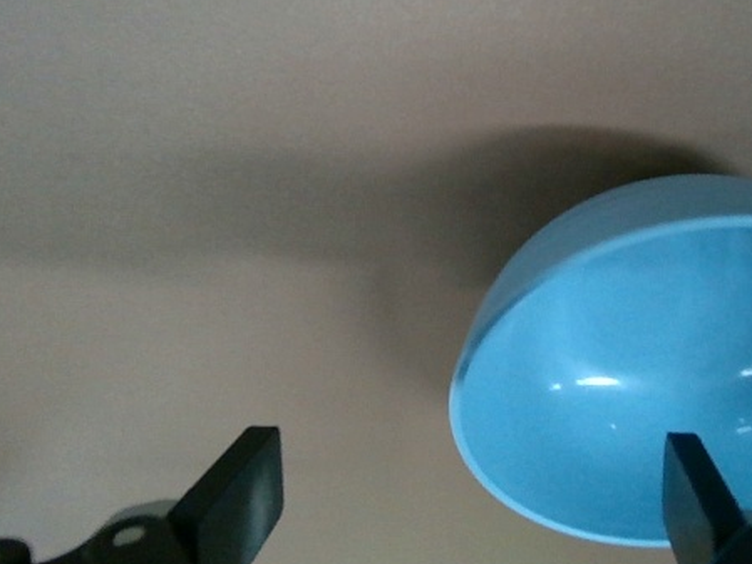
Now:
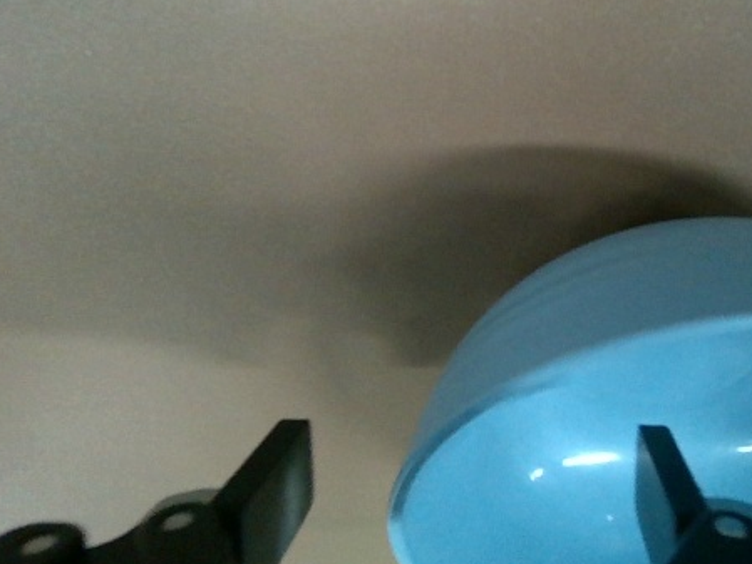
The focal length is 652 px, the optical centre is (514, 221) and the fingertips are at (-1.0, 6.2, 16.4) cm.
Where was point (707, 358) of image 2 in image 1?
[689, 297]
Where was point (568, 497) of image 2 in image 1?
[579, 408]
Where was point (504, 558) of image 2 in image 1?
[532, 447]
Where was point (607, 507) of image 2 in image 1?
[610, 420]
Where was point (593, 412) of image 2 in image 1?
[597, 347]
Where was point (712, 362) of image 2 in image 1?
[693, 300]
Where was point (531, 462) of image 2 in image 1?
[551, 378]
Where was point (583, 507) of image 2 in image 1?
[591, 417]
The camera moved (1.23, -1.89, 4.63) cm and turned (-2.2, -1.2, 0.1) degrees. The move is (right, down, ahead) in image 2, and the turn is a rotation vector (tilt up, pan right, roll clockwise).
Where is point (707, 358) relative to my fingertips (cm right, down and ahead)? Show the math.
In image 1: (689, 297)
Lens distortion: small
Without the rotation = (689, 297) rotated by (2.2, 1.2, -0.1) degrees = (703, 272)
Shift in y = 272 − 358 = -86 px
Pixels from centre = 272 − 221 = 51 px
Depth = (focal length × move down − pixels from centre × move ahead) ÷ shift = (652 × (-1.89) − 51 × 4.63) ÷ (-86) = (-1232.28 − 236.13) ÷ (-86) = -1468.41 ÷ (-86) = 17.1 cm
Right of the camera = (x − centre x) × depth ÷ focal length = (707 − 514) × 17.1 ÷ 652 = 5.1 cm
Down from the camera = (y − centre y) × depth ÷ focal length = (358 − 221) × 17.1 ÷ 652 = 3.6 cm
Offset = (right, down, depth) − fingertips = (5.1, 3.6, 17.1) − (-1.0, 6.2, 16.4) = (6.1, -2.6, 0.7) cm
Between the fingers? no
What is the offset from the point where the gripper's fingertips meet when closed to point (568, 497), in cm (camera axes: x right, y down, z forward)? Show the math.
In image 1: (579, 408)
Lens distortion: small
Without the rotation = (579, 408) rotated by (2.2, 1.2, -0.1) degrees = (592, 381)
Shift in y = 381 − 497 = -116 px
Pixels from centre = 381 − 221 = 160 px
Depth = (focal length × move down − pixels from centre × move ahead) ÷ shift = (652 × (-1.89) − 160 × 4.63) ÷ (-116) = (-1232.28 − 740.8) ÷ (-116) = -1973.08 ÷ (-116) = 17.0 cm
Right of the camera = (x − centre x) × depth ÷ focal length = (568 − 514) × 17.0 ÷ 652 = 1.4 cm
Down from the camera = (y − centre y) × depth ÷ focal length = (497 − 221) × 17.0 ÷ 652 = 7.2 cm
Offset = (right, down, depth) − fingertips = (1.4, 7.2, 17.0) − (-1.0, 6.2, 16.4) = (2.4, 1.0, 0.6) cm
Between the fingers? maybe
